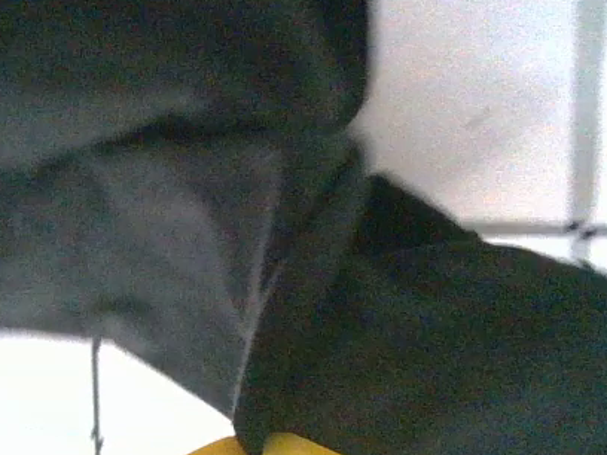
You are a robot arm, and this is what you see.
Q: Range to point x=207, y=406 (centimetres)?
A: Around 25.1 centimetres
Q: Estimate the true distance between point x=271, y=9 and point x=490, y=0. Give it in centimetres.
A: Around 8.1 centimetres
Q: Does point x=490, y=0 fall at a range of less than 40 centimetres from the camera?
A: Yes
